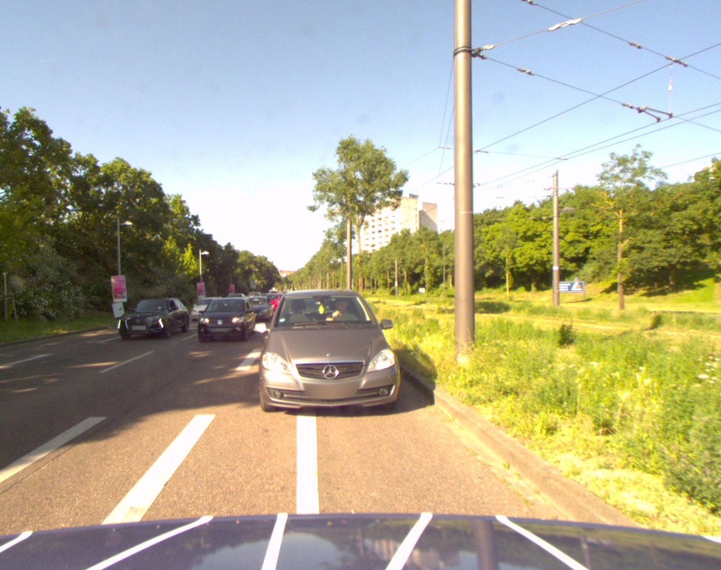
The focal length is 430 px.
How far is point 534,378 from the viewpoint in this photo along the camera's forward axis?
5773 millimetres

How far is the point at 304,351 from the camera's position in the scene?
5.13 metres

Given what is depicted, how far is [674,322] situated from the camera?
1744 centimetres

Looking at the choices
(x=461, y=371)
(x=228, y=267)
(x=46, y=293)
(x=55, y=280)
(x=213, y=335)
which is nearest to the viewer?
(x=461, y=371)

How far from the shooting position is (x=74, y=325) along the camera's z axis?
19024mm

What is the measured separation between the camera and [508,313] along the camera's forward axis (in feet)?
81.4

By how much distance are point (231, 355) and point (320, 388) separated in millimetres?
6902

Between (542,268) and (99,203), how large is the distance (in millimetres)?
45388

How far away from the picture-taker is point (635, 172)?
22.3 metres

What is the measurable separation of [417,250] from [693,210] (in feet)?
81.7

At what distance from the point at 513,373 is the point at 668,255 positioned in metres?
37.3

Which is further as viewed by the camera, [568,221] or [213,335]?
[568,221]

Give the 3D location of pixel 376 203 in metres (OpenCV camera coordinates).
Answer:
(0.47, -3.93, 21.17)

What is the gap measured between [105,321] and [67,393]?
1805 centimetres

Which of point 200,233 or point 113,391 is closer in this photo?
point 113,391

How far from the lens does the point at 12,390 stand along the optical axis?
6.80 meters

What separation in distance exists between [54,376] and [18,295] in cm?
1416

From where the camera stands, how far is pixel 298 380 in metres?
5.03

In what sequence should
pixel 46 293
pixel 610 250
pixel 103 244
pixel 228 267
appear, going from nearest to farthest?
pixel 46 293
pixel 103 244
pixel 610 250
pixel 228 267

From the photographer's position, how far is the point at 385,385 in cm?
517

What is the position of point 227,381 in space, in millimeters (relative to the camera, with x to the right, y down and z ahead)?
(-2643, 1865, 7860)

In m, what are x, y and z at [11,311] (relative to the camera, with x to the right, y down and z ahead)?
(-16.47, 1.19, 17.31)

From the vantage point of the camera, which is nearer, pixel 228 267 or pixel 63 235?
pixel 63 235
